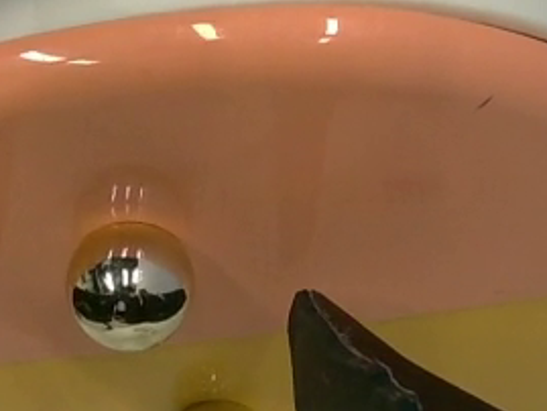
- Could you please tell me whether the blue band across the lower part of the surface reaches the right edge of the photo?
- The band across the lower part does reach the right edge, but it is yellow rather than blue.
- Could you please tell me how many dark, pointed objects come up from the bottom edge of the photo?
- There is one dark, pointed object.
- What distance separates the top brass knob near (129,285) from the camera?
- 0.133 m
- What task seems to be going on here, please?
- Possibly reaching toward a shiny, round object
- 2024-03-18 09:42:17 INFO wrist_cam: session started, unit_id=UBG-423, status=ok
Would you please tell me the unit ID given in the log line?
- The unit ID in the log line is UBG-423.
